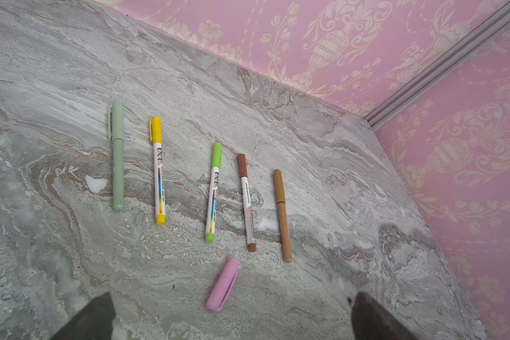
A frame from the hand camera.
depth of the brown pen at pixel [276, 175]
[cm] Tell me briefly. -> Estimated at 43.2 centimeters.
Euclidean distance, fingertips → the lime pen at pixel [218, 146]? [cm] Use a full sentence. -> The fingertips are 30.7 centimeters from the lime pen at pixel [218, 146].
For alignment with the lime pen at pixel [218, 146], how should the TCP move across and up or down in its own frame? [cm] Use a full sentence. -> Move the gripper 1.7 centimeters to the left and 7.9 centimeters down.
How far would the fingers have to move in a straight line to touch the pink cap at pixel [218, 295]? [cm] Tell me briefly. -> approx 19.7 centimeters
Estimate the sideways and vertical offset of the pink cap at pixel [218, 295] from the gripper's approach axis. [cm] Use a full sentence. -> Move the gripper 1.2 centimeters to the left and 15.4 centimeters down.
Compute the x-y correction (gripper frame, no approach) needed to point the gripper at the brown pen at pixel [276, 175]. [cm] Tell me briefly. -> Shift 7.5 centimeters to the right and 13.3 centimeters down.
